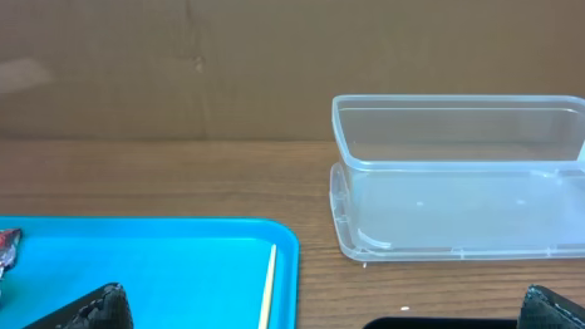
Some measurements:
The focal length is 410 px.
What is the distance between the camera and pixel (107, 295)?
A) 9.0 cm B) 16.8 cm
A
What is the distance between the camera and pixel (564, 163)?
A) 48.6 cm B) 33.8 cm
B
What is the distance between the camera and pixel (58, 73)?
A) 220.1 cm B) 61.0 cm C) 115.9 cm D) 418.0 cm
B
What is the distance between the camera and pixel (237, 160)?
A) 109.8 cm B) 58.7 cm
B
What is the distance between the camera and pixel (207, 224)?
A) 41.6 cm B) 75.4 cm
A
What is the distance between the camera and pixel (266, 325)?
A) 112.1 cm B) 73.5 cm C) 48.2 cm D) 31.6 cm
D
